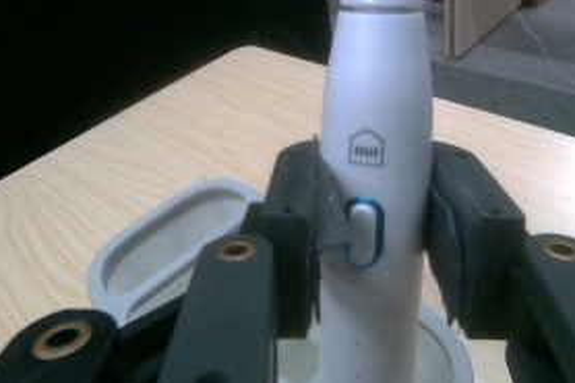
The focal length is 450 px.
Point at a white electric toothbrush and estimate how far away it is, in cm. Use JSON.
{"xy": [375, 141], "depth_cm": 8.5}
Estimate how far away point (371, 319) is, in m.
0.092
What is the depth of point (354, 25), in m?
0.084
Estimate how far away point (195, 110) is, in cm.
49.3
